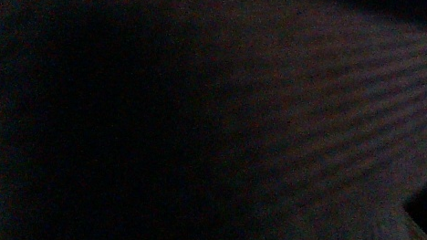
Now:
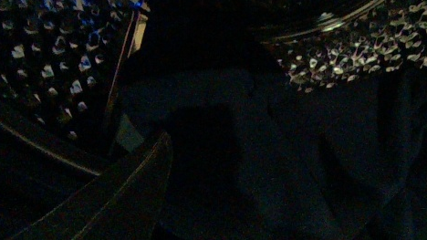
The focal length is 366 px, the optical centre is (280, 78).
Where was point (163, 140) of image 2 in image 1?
on the gripper
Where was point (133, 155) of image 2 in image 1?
on the gripper
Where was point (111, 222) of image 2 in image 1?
on the gripper
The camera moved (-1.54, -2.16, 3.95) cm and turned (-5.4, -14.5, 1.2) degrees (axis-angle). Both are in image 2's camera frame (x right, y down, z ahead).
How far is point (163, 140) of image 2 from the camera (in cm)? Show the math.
In image 1: it moves with the camera, so can't triangulate
Depth: about 10.0 cm
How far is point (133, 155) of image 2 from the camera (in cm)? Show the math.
In image 1: it moves with the camera, so can't triangulate
Depth: about 8.7 cm
